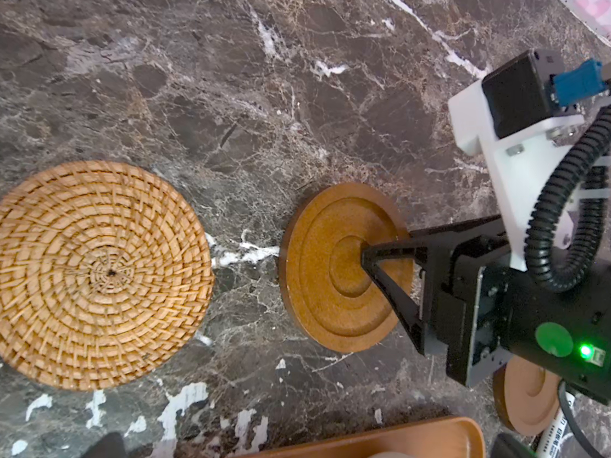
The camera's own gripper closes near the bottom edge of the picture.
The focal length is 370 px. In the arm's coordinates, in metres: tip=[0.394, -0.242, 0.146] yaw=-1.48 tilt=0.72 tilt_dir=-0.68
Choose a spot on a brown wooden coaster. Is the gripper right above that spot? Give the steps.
Brown wooden coaster: pixel (338, 307)
Spot straight below the gripper: (183, 346)
Error right in the image: about 0.101 m
Error up in the image: about 0.014 m
Image right, in the arm's axes = (cos(yaw), sin(yaw)) = (cos(-1.48), sin(-1.48)) = (0.091, -0.996)
Image up, in the arm's axes = (-sin(yaw), cos(yaw)) = (0.996, 0.091)
Move = error right * image right + error up * image up = 0.101 * (0.091, -0.996) + 0.014 * (0.996, 0.091) = (0.023, -0.099) m
Target = tip + move = (0.394, -0.242) + (0.023, -0.099) = (0.417, -0.341) m
Length of the move = sqrt(0.023^2 + (-0.099)^2) = 0.102 m
Lined up (within 0.02 m)? 0.102 >= 0.02, so no
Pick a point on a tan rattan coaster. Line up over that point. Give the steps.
Tan rattan coaster: pixel (89, 259)
Spot straight below the gripper: (183, 346)
Error right in the image: about -0.045 m
Error up in the image: about 0.045 m
Image right, in the arm's axes = (cos(yaw), sin(yaw)) = (cos(-1.48), sin(-1.48)) = (0.091, -0.996)
Image up, in the arm's axes = (-sin(yaw), cos(yaw)) = (0.996, 0.091)
Move = error right * image right + error up * image up = -0.045 * (0.091, -0.996) + 0.045 * (0.996, 0.091) = (0.041, 0.049) m
Target = tip + move = (0.394, -0.242) + (0.041, 0.049) = (0.435, -0.193) m
Length of the move = sqrt(0.041^2 + 0.049^2) = 0.064 m
Lined up to begin with (within 0.02 m)? 0.064 >= 0.02, so no
